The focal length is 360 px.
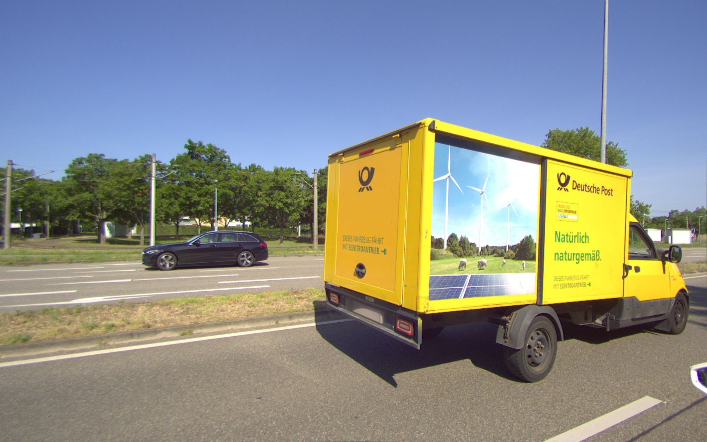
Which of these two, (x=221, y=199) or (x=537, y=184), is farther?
(x=221, y=199)

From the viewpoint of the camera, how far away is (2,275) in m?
10.9

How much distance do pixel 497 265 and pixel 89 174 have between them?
2012 inches

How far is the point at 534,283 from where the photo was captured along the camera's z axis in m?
3.53

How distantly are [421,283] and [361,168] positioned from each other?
3.25 feet

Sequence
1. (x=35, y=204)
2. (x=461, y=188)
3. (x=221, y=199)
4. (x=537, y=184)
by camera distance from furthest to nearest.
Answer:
(x=35, y=204) → (x=221, y=199) → (x=537, y=184) → (x=461, y=188)

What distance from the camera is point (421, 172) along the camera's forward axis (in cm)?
287

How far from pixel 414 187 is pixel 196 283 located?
7908mm

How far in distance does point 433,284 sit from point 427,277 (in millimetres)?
102

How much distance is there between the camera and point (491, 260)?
3.22 meters

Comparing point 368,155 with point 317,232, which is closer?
point 317,232

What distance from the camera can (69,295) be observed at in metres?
7.37

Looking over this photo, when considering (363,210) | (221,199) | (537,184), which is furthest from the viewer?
(221,199)

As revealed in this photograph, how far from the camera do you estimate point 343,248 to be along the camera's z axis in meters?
2.49

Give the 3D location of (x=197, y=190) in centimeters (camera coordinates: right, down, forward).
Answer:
(-1546, -313, 3536)

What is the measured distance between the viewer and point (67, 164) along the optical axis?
41.4 meters

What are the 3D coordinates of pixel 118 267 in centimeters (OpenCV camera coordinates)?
(-896, 158, 1363)

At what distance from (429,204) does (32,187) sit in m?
78.8

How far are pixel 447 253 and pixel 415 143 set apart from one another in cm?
92

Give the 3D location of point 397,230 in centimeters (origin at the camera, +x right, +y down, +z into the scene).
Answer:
(31, 4, 275)

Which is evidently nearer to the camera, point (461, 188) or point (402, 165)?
point (402, 165)

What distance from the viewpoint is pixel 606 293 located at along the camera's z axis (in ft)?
14.2

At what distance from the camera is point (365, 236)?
2.62 m
